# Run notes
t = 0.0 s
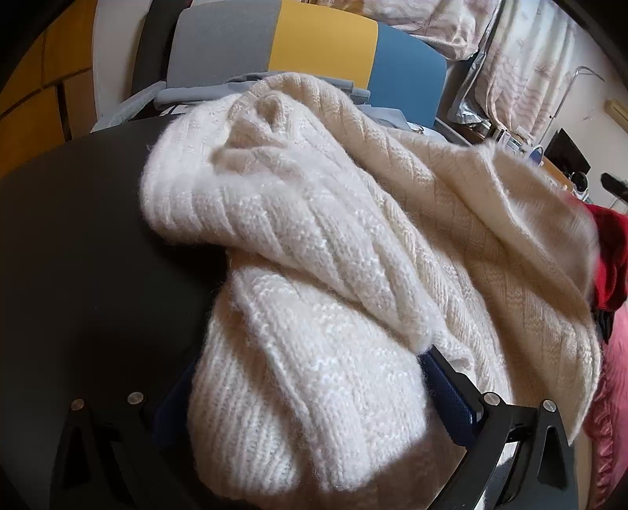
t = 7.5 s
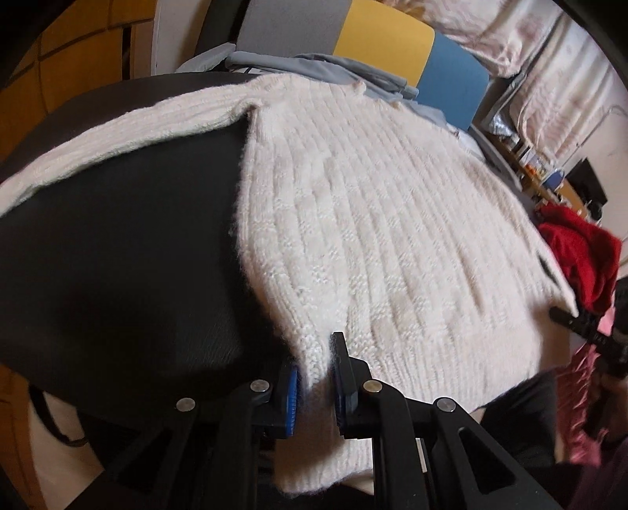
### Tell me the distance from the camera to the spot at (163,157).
0.199m.

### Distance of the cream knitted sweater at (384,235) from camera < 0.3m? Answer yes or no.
Yes.

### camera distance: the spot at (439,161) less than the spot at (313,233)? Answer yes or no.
No.

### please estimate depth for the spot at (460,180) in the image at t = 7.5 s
0.303m.

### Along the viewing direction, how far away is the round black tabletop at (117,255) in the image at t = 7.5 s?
0.136m.

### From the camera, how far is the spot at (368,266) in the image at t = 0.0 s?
0.095m.

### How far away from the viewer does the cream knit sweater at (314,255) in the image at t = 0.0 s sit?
0.096m.

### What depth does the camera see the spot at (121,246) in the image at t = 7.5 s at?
0.140m.

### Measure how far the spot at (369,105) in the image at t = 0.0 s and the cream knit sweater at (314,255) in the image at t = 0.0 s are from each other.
0.907m.

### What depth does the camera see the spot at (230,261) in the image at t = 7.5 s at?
0.155m.

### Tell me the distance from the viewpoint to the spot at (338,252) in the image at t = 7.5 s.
0.173m.

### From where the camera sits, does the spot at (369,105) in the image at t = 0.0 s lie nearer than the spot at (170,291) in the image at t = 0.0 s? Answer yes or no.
No.

